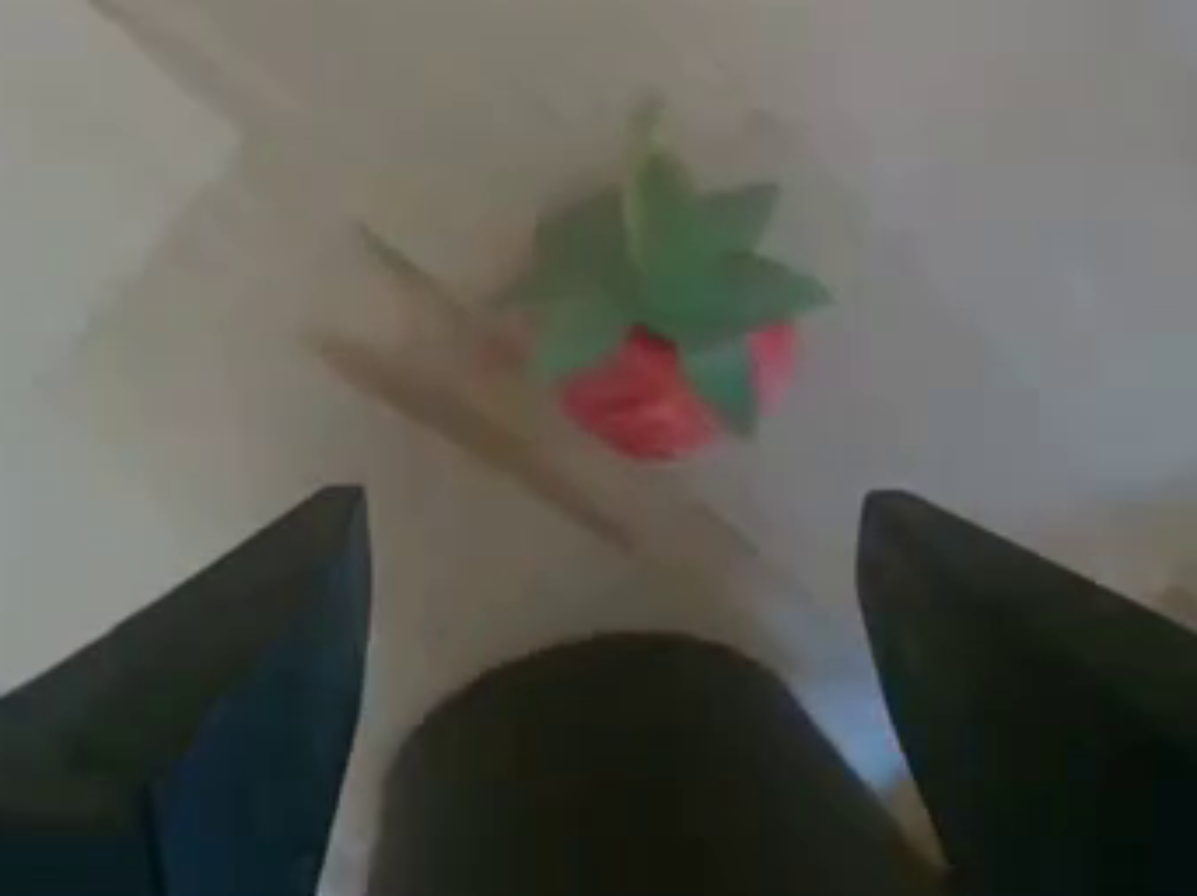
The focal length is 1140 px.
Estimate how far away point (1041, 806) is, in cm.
7.6
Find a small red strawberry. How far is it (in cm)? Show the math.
Pixel: (656, 295)
Edge pixels: (581, 425), (742, 187)
Apparent span = sqrt((742 - 581)^2 + (425 - 187)^2) = 287 px
True span: about 3.7 cm
Distance = focal length * true span / apparent span = 1140 * 3.7 / 287 = 14.7 cm
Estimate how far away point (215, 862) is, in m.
0.061
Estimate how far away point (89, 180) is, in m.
0.131
